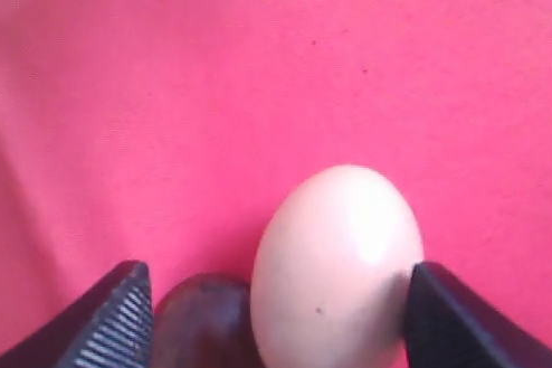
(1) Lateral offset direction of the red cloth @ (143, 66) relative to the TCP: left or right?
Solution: left
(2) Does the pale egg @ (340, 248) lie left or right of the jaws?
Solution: right
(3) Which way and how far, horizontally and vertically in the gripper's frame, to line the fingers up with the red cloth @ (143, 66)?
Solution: left by 4 cm, then up by 4 cm
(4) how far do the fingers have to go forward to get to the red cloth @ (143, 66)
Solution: 7 cm
